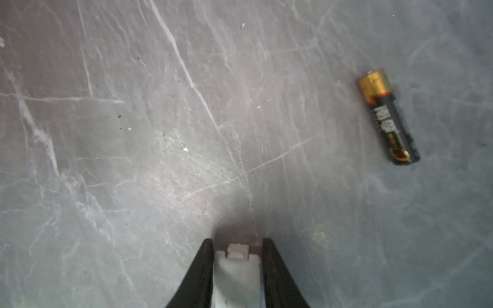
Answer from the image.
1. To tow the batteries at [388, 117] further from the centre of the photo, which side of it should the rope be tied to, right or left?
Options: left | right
right
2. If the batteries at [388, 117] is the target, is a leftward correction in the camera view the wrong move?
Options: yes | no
yes
